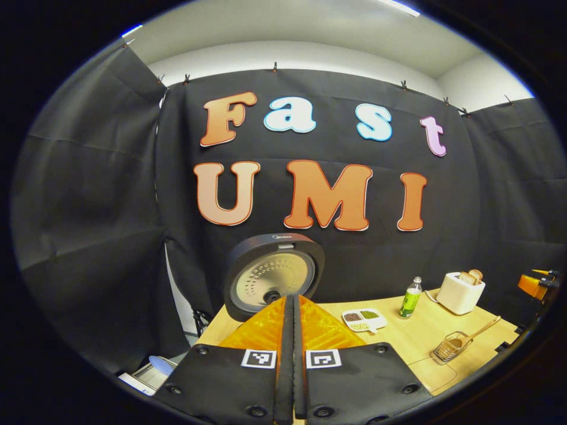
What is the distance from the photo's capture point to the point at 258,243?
315 mm

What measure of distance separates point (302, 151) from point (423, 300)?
977mm

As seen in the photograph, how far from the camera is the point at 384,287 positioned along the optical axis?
0.769 metres

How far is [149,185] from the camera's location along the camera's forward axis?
2.450ft

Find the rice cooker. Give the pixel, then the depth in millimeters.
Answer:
(273, 277), 376 millimeters

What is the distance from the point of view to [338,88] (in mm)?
715

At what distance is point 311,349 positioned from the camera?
7.1 cm

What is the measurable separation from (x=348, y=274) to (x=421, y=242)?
0.416m

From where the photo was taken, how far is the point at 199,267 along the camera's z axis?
2.994ft

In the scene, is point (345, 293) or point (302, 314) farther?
point (345, 293)

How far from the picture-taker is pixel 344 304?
2.346 ft

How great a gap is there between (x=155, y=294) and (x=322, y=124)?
1220mm

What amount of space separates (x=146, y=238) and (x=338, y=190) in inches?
34.83

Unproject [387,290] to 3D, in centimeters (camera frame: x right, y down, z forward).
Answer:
(51.8, 44.6, 76.9)

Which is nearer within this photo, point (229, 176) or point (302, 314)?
point (302, 314)

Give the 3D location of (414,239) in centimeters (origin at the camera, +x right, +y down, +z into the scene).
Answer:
(62.8, 14.5, 74.3)

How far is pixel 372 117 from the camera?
71.2 centimetres

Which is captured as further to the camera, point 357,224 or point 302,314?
point 357,224
